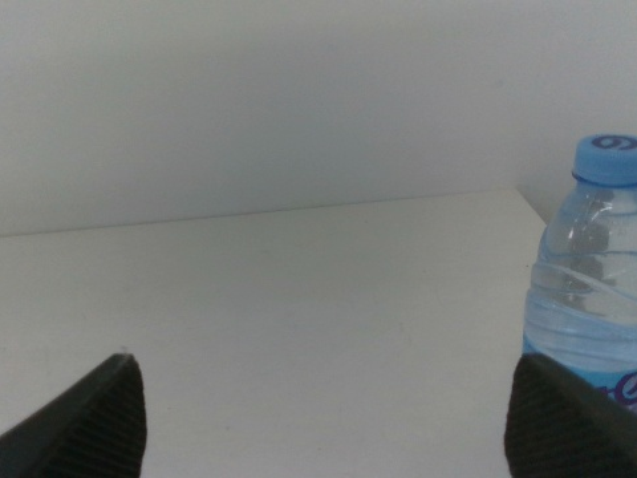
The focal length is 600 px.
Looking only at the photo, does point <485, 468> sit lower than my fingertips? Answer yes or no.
yes
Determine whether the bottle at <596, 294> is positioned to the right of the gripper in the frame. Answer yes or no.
yes
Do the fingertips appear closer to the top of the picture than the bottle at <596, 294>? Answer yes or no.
no
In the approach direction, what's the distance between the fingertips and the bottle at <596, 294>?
14.4 cm
